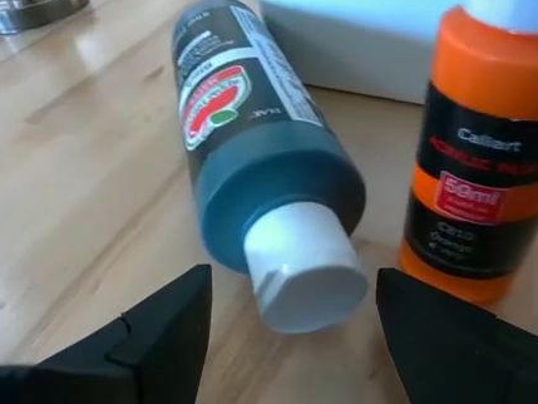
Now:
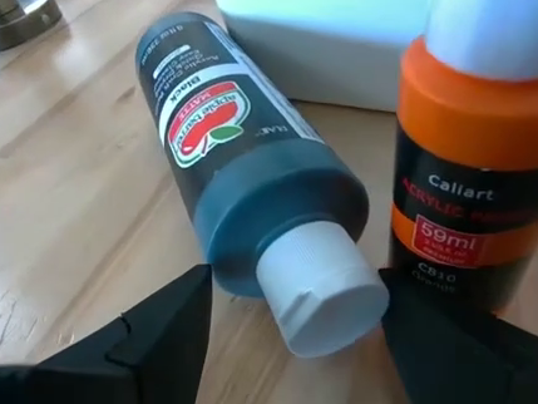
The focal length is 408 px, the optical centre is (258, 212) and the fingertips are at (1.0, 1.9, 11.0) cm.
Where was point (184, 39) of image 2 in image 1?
[208, 25]
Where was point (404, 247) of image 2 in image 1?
[425, 209]
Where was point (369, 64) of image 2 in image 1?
[386, 58]
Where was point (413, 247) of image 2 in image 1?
[434, 207]
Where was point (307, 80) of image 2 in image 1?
[330, 68]
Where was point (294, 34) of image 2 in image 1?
[322, 22]
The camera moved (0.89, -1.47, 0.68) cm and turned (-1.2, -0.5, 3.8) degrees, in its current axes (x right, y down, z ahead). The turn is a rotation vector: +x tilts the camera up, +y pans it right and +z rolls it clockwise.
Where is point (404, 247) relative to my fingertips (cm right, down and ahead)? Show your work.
Match in image 1: (425, 209)
Lens distortion: small
Without the rotation = (425, 209) rotated by (1.2, 0.5, -3.8) degrees = (428, 189)
Shift in y = 189 - 247 = -58 px
Pixels from centre = 189 - 212 = -23 px
Depth = (focal length * move down - pixels from centre * move ahead) / shift = (408 * (-1.47) - (-23) * 0.68) / (-58) = (-599.76 - (-15.64)) / (-58) = -584.12 / (-58) = 10.1 cm
Right of the camera = (x - centre x) * depth / focal length = (404 - 258) * 10.1 / 408 = 3.6 cm
Down from the camera = (y - centre y) * depth / focal length = (247 - 212) * 10.1 / 408 = 0.9 cm
From the fingertips = (right, down, depth) - fingertips = (3.6, 0.9, 10.1) - (1.0, 1.9, 11.0) = (2.6, -1.0, -0.9) cm
If I closed now, would that point be between the fingertips? maybe
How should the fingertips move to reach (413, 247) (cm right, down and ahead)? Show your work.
Match in image 1: (434, 207)
Lens distortion: small
Without the rotation = (434, 207) rotated by (1.2, 0.5, -3.8) degrees = (437, 187)
Shift in y = 187 - 247 = -60 px
Pixels from centre = 187 - 212 = -25 px
Depth = (focal length * move down - pixels from centre * move ahead) / shift = (408 * (-1.47) - (-25) * 0.68) / (-60) = (-599.76 - (-17)) / (-60) = -582.76 / (-60) = 9.7 cm
Right of the camera = (x - centre x) * depth / focal length = (413 - 258) * 9.7 / 408 = 3.7 cm
Down from the camera = (y - centre y) * depth / focal length = (247 - 212) * 9.7 / 408 = 0.8 cm
From the fingertips = (right, down, depth) - fingertips = (3.7, 0.8, 9.7) - (1.0, 1.9, 11.0) = (2.7, -1.1, -1.3) cm
If I closed now, would that point be between the fingertips? maybe
